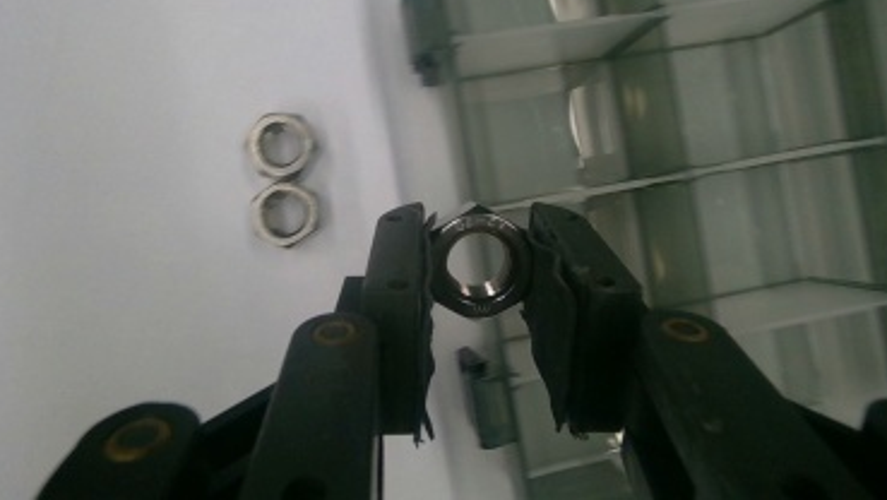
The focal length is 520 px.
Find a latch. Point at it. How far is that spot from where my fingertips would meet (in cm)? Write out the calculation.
Where the fingertips would meet: pixel (473, 241), depth ≈ 11.2 cm
Latch: pixel (426, 15), depth ≈ 15.4 cm
Ahead = object depth − fingertip depth = 15.4 − 11.2 = 4.2 cm
Right of the fingertips ≈ -1.0 cm
Down from the fingertips ≈ -6.4 cm
Distance = √(ahead² + right² + down²) = √(4.2² + (-1.0)² + (-6.4)²) = 7.7 cm
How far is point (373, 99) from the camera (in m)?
0.19
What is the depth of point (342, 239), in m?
0.19
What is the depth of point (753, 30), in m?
0.19
